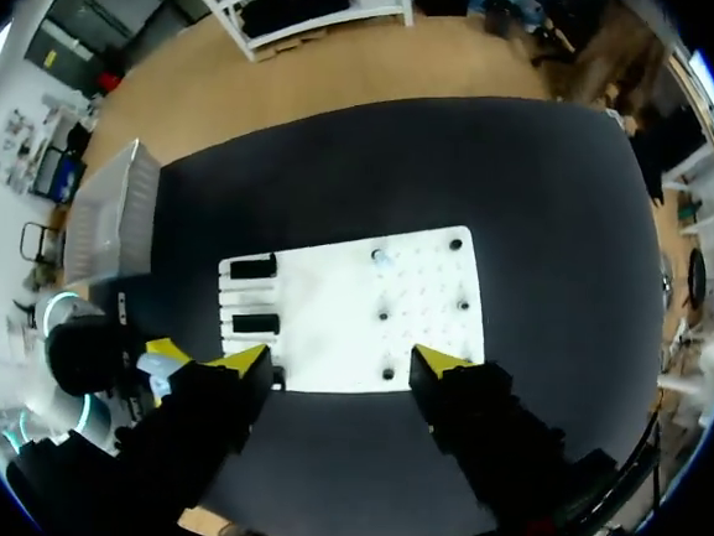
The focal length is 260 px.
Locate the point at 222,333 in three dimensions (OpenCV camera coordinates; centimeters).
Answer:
(-16.7, 8.3, 28.9)

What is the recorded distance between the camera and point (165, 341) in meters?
0.170

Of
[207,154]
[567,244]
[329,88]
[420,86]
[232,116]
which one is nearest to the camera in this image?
[567,244]

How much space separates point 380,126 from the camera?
291 mm

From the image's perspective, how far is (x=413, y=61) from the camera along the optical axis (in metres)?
1.094

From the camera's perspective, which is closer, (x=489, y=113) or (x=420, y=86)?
(x=489, y=113)

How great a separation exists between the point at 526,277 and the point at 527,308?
0.033 metres

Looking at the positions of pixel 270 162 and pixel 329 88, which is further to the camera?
pixel 329 88

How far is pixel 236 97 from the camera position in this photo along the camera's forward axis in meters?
1.287

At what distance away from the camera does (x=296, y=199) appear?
29.8cm

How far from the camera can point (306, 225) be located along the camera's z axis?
291mm

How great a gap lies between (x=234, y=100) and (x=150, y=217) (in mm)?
1421

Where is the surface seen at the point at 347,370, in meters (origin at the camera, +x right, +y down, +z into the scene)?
(-0.010, 0.107, 0.258)

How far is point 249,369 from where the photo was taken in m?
0.082

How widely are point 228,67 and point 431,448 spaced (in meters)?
2.306

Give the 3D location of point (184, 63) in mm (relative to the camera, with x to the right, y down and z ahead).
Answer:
(-1667, -1960, 1524)

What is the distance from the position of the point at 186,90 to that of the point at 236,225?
2162 mm

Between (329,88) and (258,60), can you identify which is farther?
(258,60)

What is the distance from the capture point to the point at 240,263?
10.62 inches

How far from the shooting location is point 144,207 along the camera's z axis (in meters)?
0.327

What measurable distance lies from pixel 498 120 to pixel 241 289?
0.386m

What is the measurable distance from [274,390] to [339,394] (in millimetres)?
79

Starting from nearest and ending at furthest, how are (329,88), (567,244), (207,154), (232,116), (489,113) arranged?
1. (567,244)
2. (489,113)
3. (207,154)
4. (329,88)
5. (232,116)
